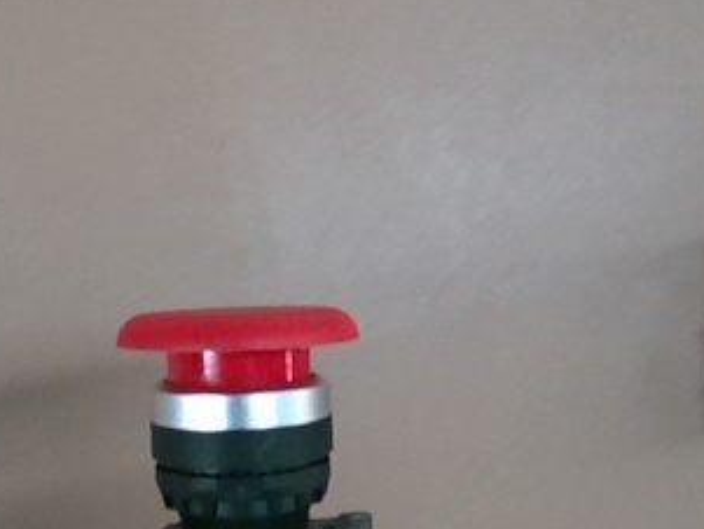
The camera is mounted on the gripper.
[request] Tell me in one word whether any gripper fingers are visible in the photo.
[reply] No
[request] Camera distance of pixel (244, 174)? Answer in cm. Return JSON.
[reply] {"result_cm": 35.3}
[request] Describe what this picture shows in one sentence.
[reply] A red mushroom-shaped push button with a silver ring and a black base stands in front of a plain greyish-beige surface.
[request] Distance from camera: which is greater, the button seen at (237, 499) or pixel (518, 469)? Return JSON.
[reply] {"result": "pixel (518, 469)"}
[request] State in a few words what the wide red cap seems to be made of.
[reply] Red plastic
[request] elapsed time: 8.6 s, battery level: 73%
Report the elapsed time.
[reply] 8.6 s
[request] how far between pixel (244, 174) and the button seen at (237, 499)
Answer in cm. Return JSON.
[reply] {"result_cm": 23.0}
